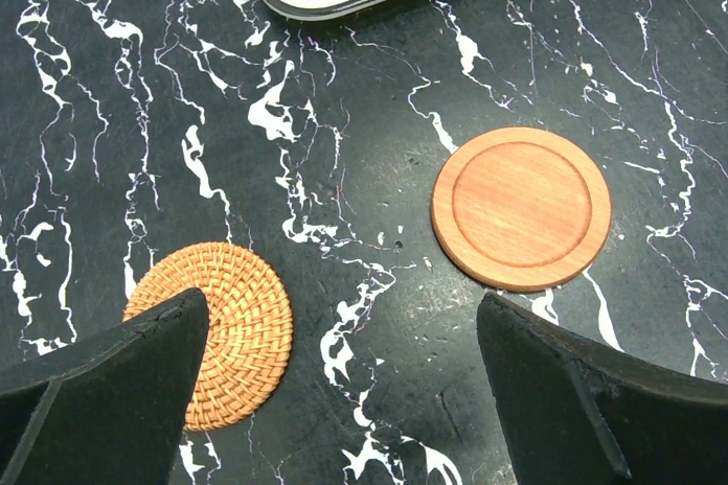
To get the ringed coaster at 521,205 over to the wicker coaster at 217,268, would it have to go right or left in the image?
left
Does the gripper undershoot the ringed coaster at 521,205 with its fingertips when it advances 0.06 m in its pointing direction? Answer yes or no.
Yes.
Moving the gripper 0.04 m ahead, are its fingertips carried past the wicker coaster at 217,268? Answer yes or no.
No.
